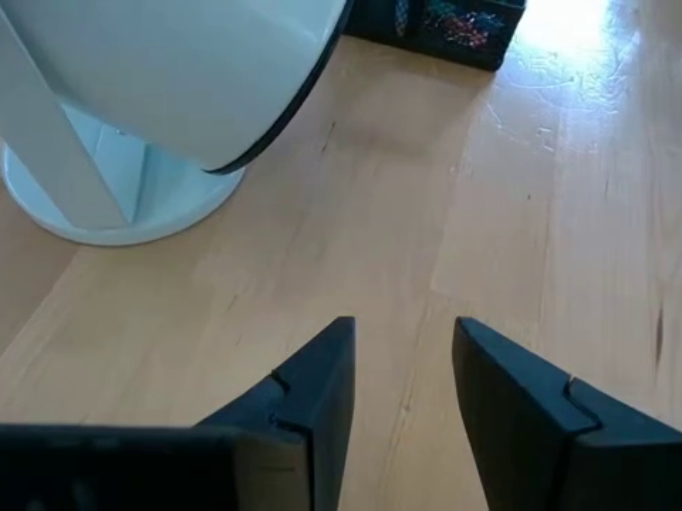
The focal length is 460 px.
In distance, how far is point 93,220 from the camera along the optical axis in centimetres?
17.5

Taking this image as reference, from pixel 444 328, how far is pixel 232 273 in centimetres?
8.8

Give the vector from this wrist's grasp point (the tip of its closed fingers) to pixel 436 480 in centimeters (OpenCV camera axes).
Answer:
(1.9, 5.5, 4.3)

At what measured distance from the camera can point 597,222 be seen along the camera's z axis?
8.55 inches

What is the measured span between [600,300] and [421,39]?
0.572 feet

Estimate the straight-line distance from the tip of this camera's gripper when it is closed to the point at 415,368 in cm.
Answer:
6.9

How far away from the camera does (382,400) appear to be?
165 millimetres

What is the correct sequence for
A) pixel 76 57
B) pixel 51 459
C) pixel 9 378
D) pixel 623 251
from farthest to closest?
1. pixel 623 251
2. pixel 9 378
3. pixel 76 57
4. pixel 51 459

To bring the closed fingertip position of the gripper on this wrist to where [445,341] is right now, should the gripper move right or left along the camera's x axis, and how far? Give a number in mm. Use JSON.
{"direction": "right", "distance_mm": 28}

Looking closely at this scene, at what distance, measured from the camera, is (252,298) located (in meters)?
0.18

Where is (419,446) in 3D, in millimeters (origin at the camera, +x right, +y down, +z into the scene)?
(27, 66, 158)

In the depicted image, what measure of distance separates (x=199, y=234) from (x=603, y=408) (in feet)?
0.55

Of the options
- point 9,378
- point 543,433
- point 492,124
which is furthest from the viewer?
point 492,124

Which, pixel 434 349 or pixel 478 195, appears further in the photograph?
pixel 478 195

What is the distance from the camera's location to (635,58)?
288 mm

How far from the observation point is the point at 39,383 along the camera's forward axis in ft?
0.52

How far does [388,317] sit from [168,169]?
115 mm

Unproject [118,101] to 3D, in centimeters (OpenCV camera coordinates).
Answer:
(-6.4, -4.5, 13.5)

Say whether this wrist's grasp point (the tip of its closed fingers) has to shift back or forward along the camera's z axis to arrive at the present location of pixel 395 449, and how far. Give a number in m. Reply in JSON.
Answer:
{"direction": "forward", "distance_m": 0.048}

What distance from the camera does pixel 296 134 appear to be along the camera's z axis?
0.23 metres

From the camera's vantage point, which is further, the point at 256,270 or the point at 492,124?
the point at 492,124

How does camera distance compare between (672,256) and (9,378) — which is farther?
(672,256)

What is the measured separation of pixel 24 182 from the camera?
0.20m

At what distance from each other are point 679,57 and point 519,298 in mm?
230

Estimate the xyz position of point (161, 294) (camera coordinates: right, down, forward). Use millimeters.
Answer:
(-70, 15, 181)

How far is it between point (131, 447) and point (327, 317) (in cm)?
14.7

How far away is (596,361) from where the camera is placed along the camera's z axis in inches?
7.07
